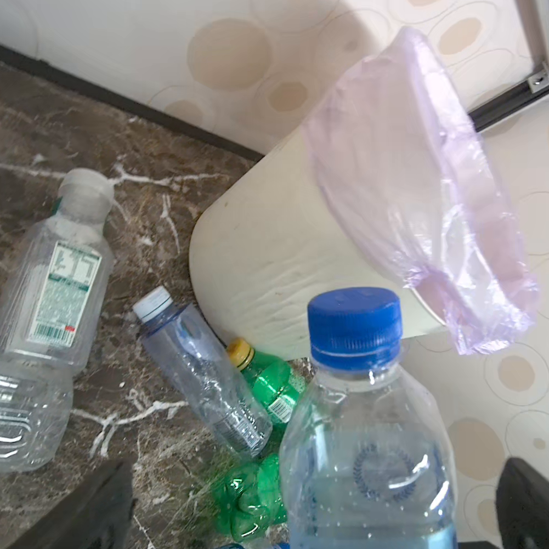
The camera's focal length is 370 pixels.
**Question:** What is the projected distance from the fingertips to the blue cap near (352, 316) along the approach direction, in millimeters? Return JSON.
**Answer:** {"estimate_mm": 33}

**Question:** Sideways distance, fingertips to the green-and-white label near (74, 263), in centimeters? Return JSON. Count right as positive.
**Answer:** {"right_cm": -18}

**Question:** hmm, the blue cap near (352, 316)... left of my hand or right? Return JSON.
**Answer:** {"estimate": "right"}

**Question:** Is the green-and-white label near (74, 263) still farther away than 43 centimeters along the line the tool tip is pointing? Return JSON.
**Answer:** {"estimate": false}

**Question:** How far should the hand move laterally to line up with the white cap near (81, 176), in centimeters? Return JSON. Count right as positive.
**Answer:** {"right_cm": -19}

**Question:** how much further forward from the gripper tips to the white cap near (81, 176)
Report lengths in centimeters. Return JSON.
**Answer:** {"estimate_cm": 26}

